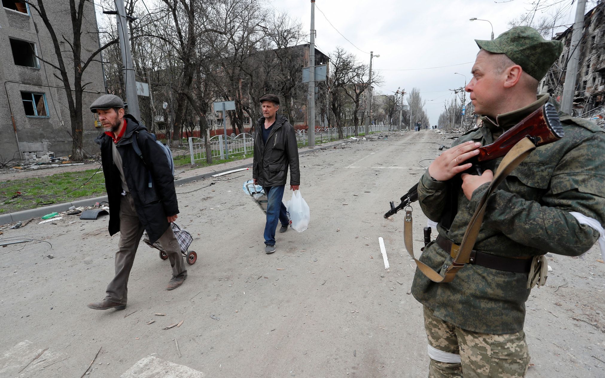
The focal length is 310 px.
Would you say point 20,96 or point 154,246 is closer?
point 154,246

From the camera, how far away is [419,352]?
7.74 feet

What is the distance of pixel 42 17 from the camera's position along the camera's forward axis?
13.6 meters

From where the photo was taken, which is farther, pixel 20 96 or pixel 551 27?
pixel 20 96

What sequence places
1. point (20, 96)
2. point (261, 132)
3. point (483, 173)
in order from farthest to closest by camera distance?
1. point (20, 96)
2. point (261, 132)
3. point (483, 173)

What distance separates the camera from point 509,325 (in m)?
1.22

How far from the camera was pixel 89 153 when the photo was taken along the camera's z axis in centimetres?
2153

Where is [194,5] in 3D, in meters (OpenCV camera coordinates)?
(-4.36, -7.40, 12.41)

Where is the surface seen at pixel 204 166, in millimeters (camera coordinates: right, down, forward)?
(-4057, -928, 12727)

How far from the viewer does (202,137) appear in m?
23.9

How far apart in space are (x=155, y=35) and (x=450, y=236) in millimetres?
14520

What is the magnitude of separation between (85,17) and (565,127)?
26.0m

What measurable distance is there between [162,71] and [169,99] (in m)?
2.42

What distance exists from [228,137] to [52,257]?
40.0 ft

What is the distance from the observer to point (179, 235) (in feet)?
12.4

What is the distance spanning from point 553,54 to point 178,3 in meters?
15.2

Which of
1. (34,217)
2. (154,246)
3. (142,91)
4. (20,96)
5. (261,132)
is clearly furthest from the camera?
(20,96)

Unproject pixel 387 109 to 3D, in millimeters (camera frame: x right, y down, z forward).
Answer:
(17338, -16239, 62812)

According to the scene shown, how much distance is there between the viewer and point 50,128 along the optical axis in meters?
20.2

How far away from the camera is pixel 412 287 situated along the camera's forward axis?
59.6 inches

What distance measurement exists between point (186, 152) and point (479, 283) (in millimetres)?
18581

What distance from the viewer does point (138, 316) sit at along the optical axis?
2963 millimetres

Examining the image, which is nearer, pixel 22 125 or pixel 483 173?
pixel 483 173
